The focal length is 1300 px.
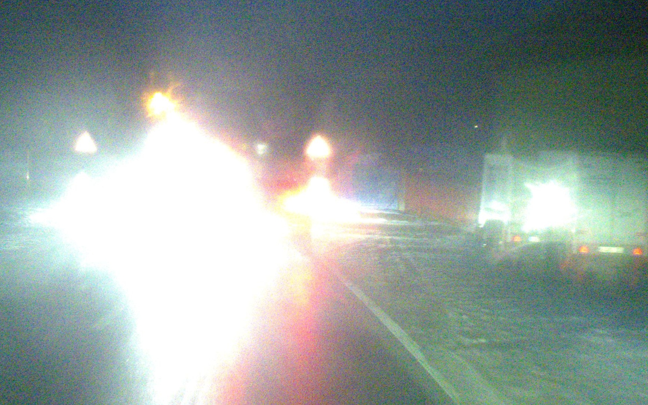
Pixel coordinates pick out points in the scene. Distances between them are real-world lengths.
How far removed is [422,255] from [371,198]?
88.1ft

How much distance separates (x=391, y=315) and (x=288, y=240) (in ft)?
31.7

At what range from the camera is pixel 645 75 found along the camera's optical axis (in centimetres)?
2849

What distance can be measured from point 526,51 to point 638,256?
12609 millimetres

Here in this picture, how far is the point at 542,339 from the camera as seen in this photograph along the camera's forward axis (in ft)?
40.9

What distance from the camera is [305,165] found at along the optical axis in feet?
175

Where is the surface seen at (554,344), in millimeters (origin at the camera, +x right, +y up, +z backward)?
(2121, -1298, -11908)

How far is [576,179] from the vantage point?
26.5 m

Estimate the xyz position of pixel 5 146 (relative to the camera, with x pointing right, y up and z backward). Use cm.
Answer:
(-1308, 230, -5321)

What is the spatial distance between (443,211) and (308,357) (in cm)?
3769

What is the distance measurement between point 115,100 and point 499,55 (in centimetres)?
1958

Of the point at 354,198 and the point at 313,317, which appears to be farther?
the point at 354,198

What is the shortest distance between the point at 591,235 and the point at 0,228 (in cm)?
1679

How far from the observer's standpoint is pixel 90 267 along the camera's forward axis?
5256cm

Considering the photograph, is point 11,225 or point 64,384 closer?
point 64,384

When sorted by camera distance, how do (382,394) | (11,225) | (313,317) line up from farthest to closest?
(11,225) > (313,317) > (382,394)

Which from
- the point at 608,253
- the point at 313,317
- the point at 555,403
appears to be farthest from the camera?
the point at 608,253

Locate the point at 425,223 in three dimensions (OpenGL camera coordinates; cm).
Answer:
(384, -79, -4879)

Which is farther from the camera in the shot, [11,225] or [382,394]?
[11,225]

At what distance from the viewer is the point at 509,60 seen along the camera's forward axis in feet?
129

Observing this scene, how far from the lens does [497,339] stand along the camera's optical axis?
12.6m

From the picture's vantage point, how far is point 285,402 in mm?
9047

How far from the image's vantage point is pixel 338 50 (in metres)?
52.9
